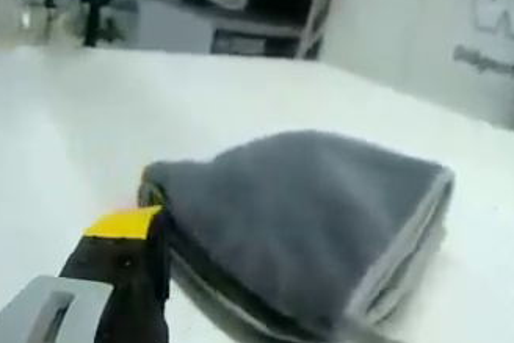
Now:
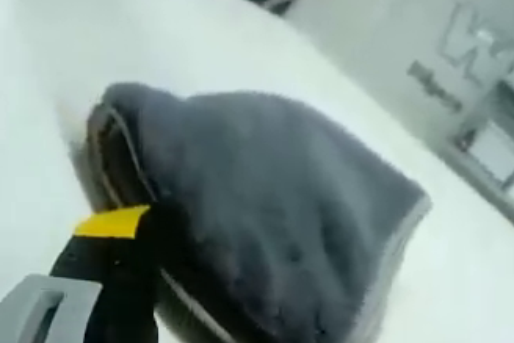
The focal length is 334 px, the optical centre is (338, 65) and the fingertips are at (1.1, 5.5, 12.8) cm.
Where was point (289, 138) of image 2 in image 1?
[299, 160]
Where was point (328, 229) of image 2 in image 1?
[331, 222]
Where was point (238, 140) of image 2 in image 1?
[252, 175]
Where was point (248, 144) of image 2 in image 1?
[261, 176]
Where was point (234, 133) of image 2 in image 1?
[248, 172]
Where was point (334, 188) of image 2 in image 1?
[339, 188]
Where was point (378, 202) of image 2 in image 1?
[392, 189]
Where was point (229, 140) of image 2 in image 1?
[244, 178]
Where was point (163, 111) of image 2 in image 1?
[187, 174]
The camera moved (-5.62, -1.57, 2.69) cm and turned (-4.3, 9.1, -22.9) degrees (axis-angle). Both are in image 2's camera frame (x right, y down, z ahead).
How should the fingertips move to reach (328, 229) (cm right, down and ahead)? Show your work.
Match in image 1: (331, 222)
Lens distortion: large, but it mostly cancels out here
With the camera's turn undone = (331, 222) rotated by (4.3, -9.1, 22.9) degrees = (224, 172)
Shift in x = 224 - 328 = -104 px
Pixels from centre = 224 - 338 = -114 px
Depth = (focal length * move right - pixels from centre * move ahead) / shift = (334 * (-5.62) - (-114) * 2.69) / (-104) = (-1877.08 - (-306.66)) / (-104) = -1570.42 / (-104) = 15.1 cm
Right of the camera: about -0.5 cm
Down from the camera: about 8.2 cm
Offset = (right, down, depth) - fingertips = (-0.5, 8.2, 15.1) - (1.1, 5.5, 12.8) = (-1.6, 2.7, 2.3) cm
Between the fingers? no
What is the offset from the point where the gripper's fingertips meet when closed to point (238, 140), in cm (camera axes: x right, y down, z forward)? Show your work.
Match in image 1: (252, 175)
Lens distortion: too large to triangulate
Estimated depth: about 16.2 cm
Right of the camera: about -5.1 cm
Down from the camera: about 3.8 cm
Offset = (right, down, depth) - fingertips = (-5.1, 3.8, 16.2) - (1.1, 5.5, 12.8) = (-6.2, -1.7, 3.4) cm
Between the fingers? no
